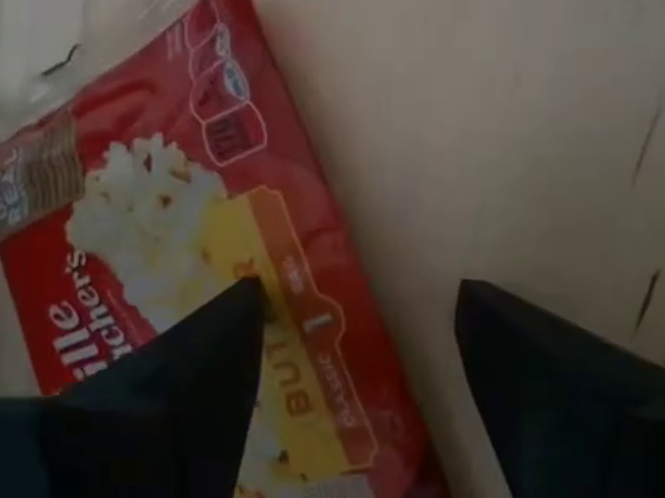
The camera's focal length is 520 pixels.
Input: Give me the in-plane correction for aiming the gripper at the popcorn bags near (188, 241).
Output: left: 4.0 cm, then up: 0.9 cm
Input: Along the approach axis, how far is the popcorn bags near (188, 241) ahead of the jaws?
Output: 1.1 cm
